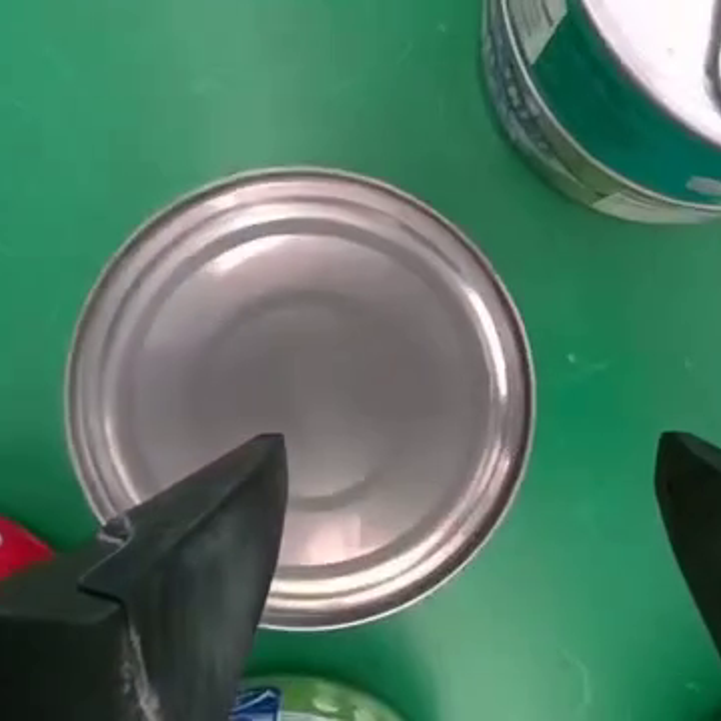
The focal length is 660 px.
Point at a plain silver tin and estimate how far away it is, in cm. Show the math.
Pixel: (301, 391)
Edge pixels: (110, 262), (501, 518)
Size in the image = √((501 − 110)² + (518 − 262)²) = 467 px
Physical size ≈ 9.0 cm
Distance from the camera = focal length × physical size ÷ size in the image = 660 × 9.0 ÷ 467 = 12.7 cm
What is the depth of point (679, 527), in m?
0.098
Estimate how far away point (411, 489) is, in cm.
13.5
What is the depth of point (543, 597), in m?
0.161
